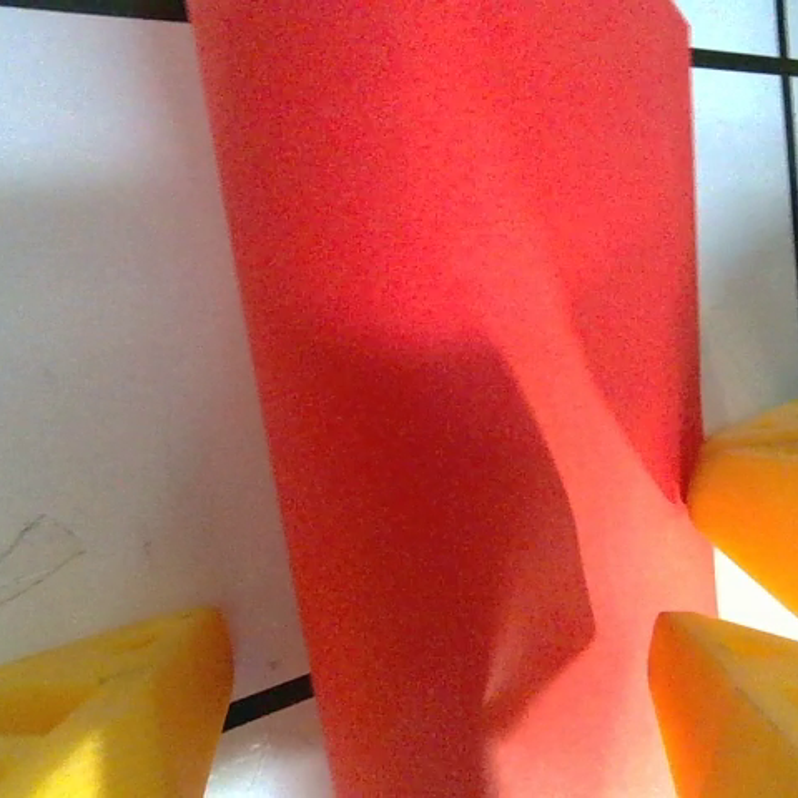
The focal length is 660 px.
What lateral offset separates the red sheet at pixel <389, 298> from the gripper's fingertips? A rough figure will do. 7 mm left.
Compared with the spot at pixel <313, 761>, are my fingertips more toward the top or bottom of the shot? Top.
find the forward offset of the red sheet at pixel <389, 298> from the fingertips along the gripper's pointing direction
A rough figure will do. 20 mm.
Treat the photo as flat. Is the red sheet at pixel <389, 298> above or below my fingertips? Above.
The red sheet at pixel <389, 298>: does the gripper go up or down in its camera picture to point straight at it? Up.
